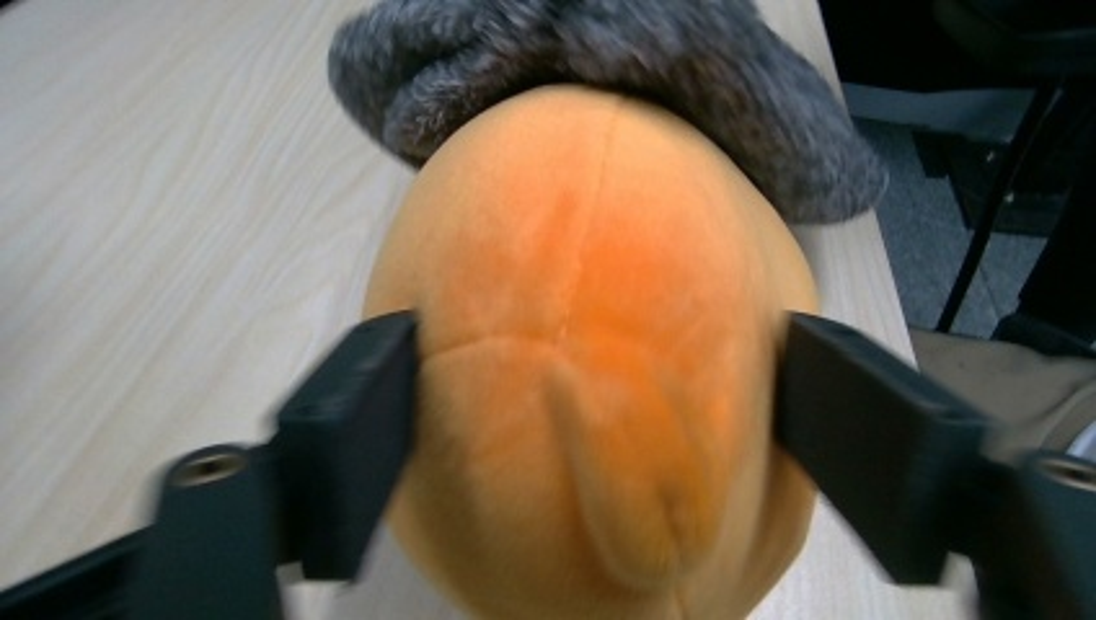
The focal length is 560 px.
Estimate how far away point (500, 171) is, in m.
0.095
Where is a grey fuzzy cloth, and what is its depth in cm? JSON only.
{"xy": [608, 78], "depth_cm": 10.8}
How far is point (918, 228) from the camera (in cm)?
115.7
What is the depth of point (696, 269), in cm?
8.8
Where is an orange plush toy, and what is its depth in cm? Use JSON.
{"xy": [588, 350], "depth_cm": 8.3}
